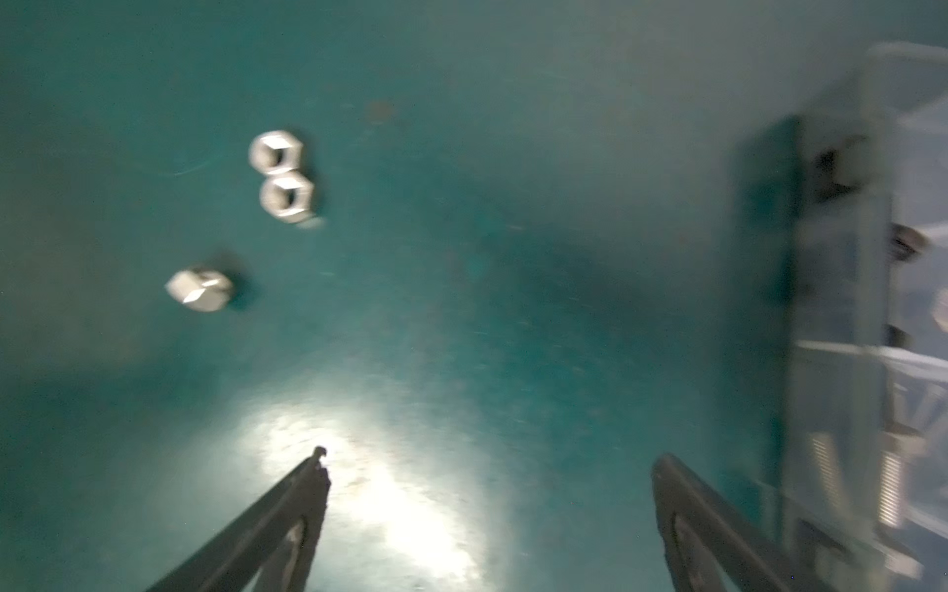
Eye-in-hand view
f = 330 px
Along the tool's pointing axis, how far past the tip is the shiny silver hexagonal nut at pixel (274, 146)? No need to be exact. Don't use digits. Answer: Six inches
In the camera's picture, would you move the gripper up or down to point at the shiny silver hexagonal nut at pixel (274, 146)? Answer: Up
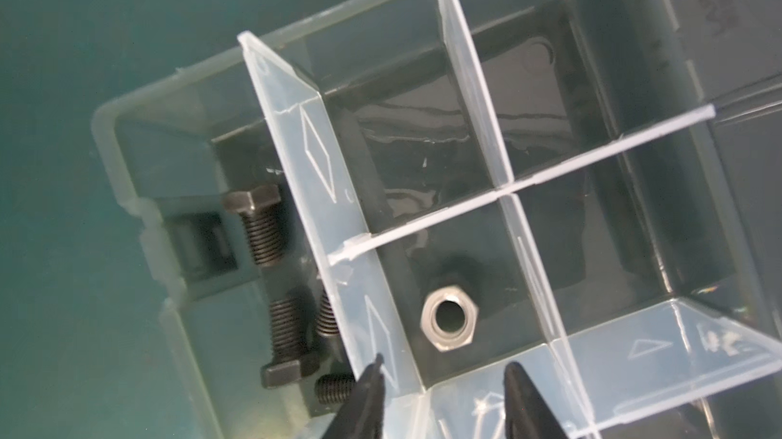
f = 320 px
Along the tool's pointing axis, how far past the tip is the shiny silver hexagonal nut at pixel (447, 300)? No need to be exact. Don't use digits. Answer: Two inches
